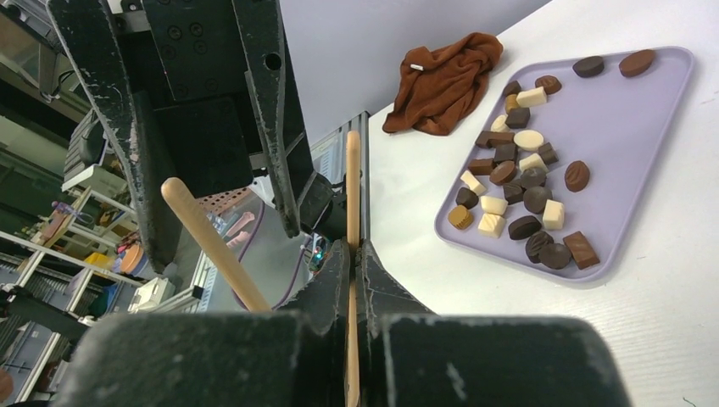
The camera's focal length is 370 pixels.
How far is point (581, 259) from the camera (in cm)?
36.3
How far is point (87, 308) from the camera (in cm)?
308.0
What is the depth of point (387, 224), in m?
0.595
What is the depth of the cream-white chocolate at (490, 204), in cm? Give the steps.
Actual span ~ 3.2 cm
Opposite edges: (480, 203), (506, 207)
Span in the image = sqrt((506 - 480)**2 + (207 - 203)**2) = 26 px
Distance = focal length * actual span / span in the image = 370 * 3.2 / 26 = 45.5 cm
